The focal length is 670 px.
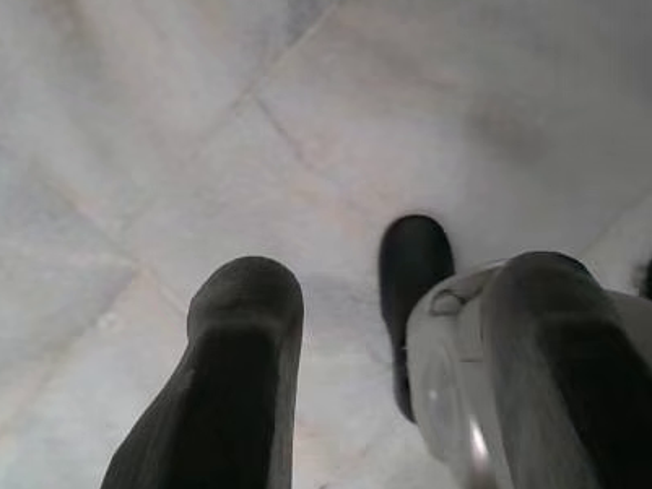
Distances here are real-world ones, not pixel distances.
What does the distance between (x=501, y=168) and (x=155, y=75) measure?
12.68 inches

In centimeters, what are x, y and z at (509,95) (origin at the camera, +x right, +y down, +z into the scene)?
(16.7, -13.6, 59.8)

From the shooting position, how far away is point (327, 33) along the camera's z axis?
0.588m

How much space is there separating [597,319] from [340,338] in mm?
537

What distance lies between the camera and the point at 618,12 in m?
0.584

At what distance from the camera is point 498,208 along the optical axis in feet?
1.952

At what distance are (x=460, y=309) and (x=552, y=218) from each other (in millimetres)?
365

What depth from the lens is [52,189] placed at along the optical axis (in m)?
0.613

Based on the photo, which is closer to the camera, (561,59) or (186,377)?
(186,377)

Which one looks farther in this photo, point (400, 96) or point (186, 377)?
point (400, 96)

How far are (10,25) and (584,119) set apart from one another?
1.720 ft

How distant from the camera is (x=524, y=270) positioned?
9.7 centimetres

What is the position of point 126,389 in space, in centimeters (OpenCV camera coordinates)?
(-18.8, 13.6, 62.5)

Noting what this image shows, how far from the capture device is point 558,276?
0.299 ft

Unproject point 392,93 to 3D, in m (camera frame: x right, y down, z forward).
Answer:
(0.059, -0.135, 0.590)

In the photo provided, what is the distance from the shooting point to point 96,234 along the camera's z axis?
614 mm

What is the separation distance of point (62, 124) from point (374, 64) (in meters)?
0.287

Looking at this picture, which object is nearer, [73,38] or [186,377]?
[186,377]

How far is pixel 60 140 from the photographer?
609 millimetres

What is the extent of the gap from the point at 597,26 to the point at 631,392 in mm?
601

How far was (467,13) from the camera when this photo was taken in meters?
0.583
